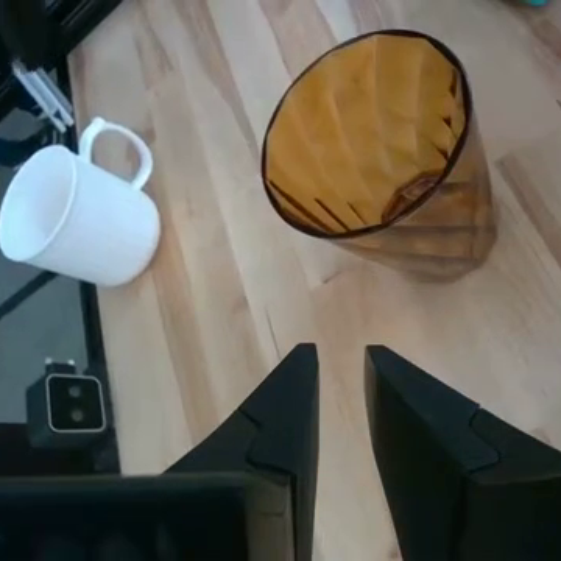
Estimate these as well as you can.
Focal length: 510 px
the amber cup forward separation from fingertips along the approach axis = 0.183 m
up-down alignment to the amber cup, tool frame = up 0.019 m
